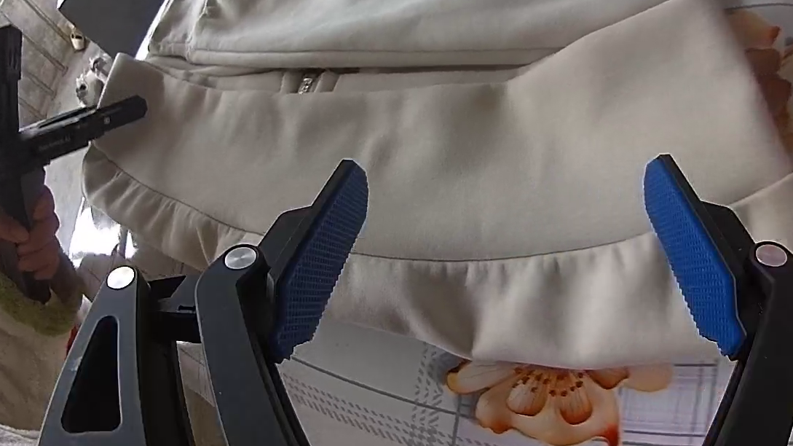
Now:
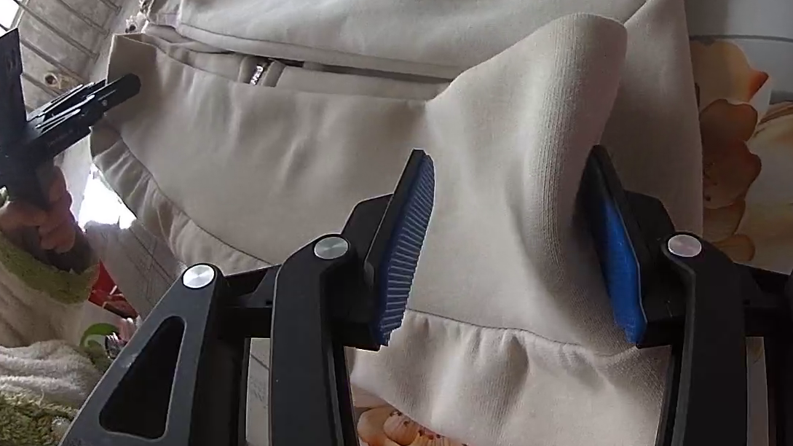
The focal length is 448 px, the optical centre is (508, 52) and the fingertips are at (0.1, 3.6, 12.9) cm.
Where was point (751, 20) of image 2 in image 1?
out of view
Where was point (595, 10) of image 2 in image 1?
out of view
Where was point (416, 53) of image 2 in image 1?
[503, 40]
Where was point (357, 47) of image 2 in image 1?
[435, 44]
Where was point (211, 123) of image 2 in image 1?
[256, 135]
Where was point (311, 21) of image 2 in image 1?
[377, 26]
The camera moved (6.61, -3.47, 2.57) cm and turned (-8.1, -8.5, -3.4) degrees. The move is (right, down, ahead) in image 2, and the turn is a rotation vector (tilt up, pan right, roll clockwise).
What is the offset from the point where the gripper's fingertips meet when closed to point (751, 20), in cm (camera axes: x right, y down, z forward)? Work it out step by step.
Same point in image 1: out of view, so can't triangulate
Estimated depth ≈ 14.5 cm
Right of the camera ≈ 8.8 cm
Down from the camera ≈ -1.2 cm
Offset = (right, down, depth) - fingertips = (8.8, -1.2, 14.5) - (0.1, 3.6, 12.9) = (8.7, -4.8, 1.6) cm
Would the fingertips close on that exact spot? no
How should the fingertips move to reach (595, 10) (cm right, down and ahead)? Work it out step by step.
Same point in image 1: out of view, so can't triangulate
Estimated depth ≈ 15.2 cm
Right of the camera = (x - centre x) × depth / focal length = (595 - 508) × 15.2 / 448 = 3.0 cm
Down from the camera = (y - centre y) × depth / focal length = (10 - 52) × 15.2 / 448 = -1.4 cm
Offset = (right, down, depth) - fingertips = (3.0, -1.4, 15.2) - (0.1, 3.6, 12.9) = (2.9, -5.0, 2.3) cm
Would the fingertips close on that exact spot? no
